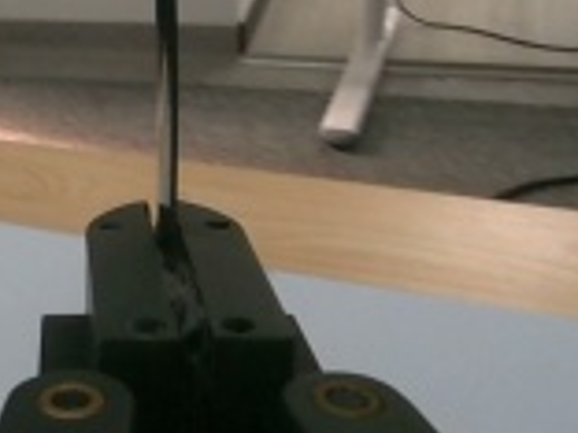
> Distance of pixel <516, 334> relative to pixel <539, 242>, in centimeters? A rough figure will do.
8 cm
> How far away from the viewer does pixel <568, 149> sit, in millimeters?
1547 mm
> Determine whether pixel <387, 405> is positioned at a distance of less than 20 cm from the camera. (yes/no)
yes
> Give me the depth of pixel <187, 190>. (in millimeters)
476 mm
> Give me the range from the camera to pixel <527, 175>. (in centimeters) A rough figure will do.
149 cm
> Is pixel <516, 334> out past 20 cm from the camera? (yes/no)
yes
